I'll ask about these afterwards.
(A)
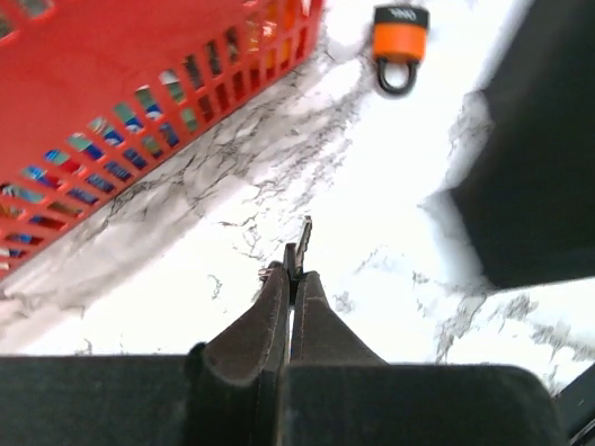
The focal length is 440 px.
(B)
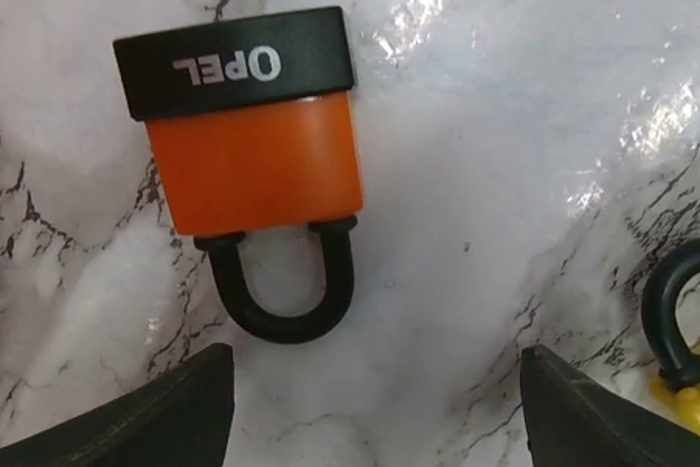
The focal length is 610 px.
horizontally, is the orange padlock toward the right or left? left
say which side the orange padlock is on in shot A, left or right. right
